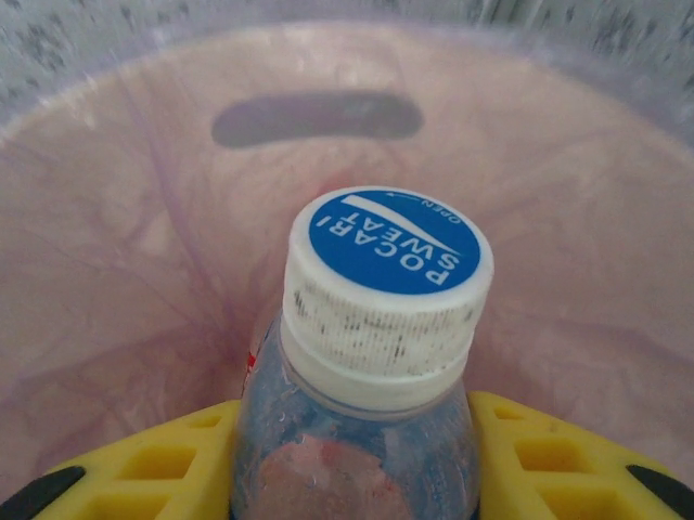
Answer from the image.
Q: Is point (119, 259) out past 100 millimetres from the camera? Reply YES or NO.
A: YES
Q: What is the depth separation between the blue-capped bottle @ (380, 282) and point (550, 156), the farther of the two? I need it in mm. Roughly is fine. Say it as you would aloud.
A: One hundred twelve millimetres
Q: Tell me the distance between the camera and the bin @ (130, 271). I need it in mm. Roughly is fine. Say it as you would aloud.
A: One hundred eighty-nine millimetres
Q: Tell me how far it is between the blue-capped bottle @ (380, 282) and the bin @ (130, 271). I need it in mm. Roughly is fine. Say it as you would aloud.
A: One hundred sixty-three millimetres
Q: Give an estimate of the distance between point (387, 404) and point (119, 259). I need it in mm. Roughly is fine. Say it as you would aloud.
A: One hundred fifty-seven millimetres
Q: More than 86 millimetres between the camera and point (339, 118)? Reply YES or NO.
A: YES
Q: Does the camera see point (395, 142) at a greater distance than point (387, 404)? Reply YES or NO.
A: YES
